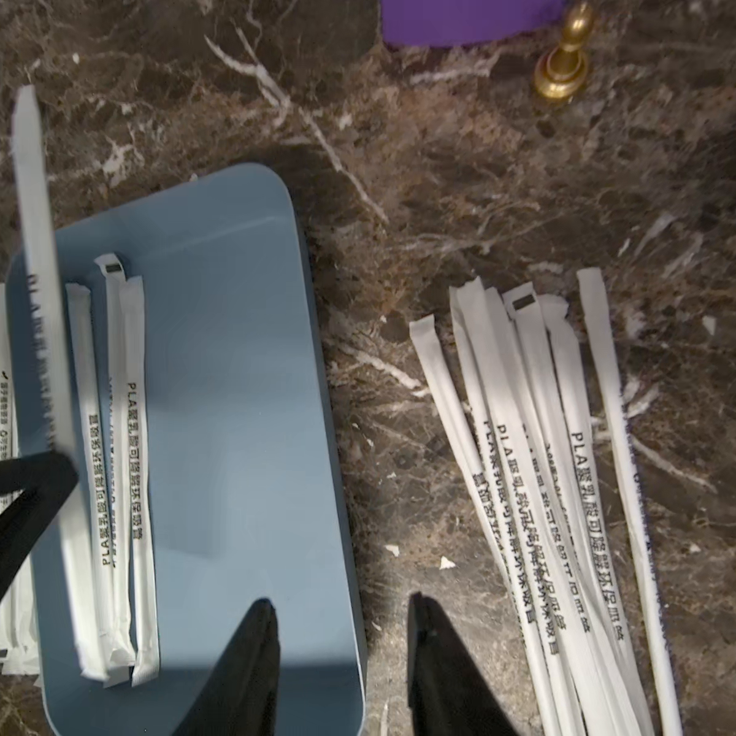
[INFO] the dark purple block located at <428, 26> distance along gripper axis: 8 in
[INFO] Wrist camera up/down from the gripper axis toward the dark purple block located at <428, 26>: Up
